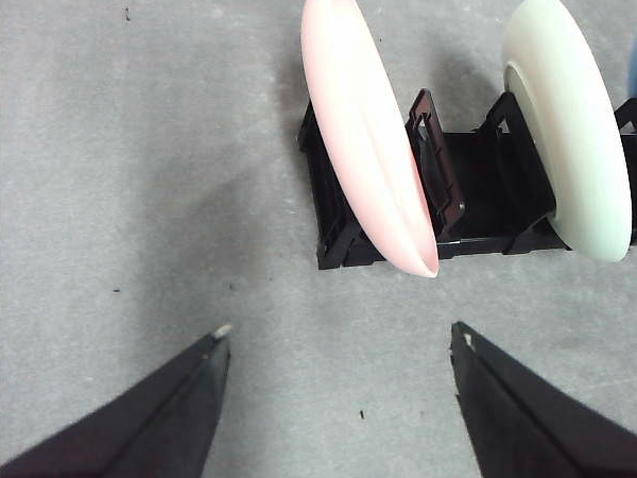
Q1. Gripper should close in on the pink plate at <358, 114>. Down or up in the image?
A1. Up

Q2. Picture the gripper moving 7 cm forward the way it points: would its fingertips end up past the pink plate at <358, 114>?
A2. No

